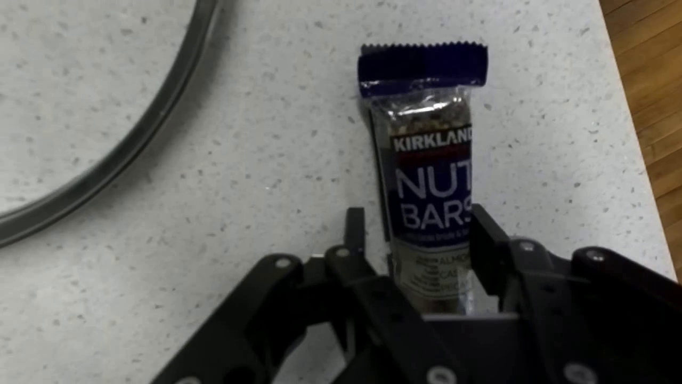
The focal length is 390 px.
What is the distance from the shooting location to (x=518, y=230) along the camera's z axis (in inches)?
7.46

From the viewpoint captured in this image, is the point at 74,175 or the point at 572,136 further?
the point at 572,136

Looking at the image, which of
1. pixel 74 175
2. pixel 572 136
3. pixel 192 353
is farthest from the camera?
pixel 572 136

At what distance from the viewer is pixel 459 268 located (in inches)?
6.34

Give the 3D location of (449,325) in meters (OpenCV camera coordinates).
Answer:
(0.026, 0.033, 0.095)

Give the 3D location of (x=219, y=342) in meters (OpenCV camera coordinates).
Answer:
(-0.028, 0.034, 0.089)

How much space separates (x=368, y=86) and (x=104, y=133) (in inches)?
4.09

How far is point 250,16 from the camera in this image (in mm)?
146

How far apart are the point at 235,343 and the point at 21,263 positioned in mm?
135

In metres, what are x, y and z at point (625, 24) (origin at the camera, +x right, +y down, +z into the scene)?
(0.809, -0.480, 1.122)

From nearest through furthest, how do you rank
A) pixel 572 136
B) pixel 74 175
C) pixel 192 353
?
pixel 192 353 < pixel 74 175 < pixel 572 136

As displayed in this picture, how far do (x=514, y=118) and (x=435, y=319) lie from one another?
111mm

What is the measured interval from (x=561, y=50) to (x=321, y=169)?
0.370 feet

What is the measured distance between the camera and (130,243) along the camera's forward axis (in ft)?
0.547

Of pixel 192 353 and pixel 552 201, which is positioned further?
pixel 552 201

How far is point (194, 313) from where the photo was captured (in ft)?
0.592

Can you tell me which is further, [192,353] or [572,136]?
[572,136]

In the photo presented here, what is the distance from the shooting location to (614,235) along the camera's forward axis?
0.643ft

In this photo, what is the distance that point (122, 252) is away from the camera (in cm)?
16.8

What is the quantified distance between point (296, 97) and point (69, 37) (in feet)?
0.271

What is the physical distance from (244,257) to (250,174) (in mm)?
39

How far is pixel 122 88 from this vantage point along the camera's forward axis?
14.7cm

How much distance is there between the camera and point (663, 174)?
1264 millimetres
